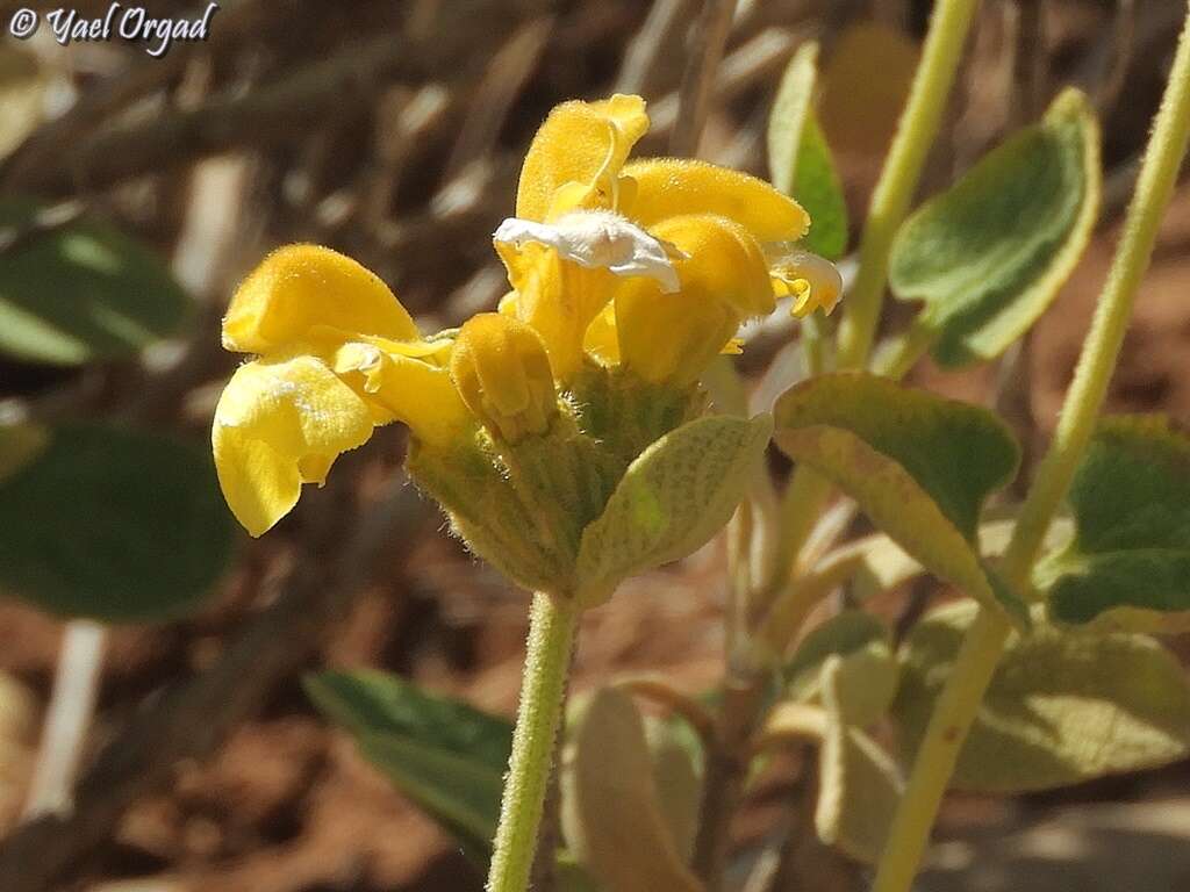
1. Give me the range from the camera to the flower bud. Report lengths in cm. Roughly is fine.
The camera's distance to the flower bud comes out to 22 cm.
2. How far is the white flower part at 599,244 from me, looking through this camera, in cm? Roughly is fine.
Relative to the camera, the white flower part at 599,244 sits at a depth of 21 cm.
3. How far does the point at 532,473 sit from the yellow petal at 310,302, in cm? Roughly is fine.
The yellow petal at 310,302 and the point at 532,473 sit about 2 cm from each other.
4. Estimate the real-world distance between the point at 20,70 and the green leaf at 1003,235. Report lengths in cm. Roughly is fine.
The green leaf at 1003,235 lies at a distance from the point at 20,70 of about 15 cm.
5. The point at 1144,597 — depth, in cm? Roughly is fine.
From where the picture was taken, the point at 1144,597 is about 25 cm away.
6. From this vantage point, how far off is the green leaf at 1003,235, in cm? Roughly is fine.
The green leaf at 1003,235 sits 29 cm from the camera.
